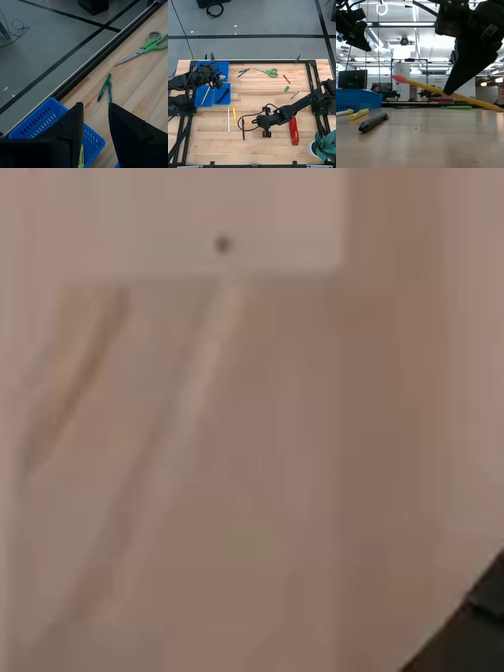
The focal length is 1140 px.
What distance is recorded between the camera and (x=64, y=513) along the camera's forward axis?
0.169m

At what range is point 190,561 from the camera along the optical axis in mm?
163

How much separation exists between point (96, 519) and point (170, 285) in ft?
0.111

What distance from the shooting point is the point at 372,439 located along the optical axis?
0.158 meters

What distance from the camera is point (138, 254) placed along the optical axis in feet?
0.565

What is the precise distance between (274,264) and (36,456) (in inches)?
1.66

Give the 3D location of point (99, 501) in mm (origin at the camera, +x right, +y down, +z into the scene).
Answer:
(-19, 11, 168)

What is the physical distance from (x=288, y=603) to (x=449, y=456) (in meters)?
0.029

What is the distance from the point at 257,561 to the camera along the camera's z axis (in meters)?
0.160

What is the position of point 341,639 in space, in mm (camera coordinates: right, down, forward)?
(12, 29, 155)

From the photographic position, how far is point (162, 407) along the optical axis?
167 millimetres

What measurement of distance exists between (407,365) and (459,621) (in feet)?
0.288

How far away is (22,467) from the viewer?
172 millimetres

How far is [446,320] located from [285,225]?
0.028m

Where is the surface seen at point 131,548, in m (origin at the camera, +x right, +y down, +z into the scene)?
(-0.015, 0.017, 0.165)

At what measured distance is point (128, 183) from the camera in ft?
0.573

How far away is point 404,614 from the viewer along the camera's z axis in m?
0.153
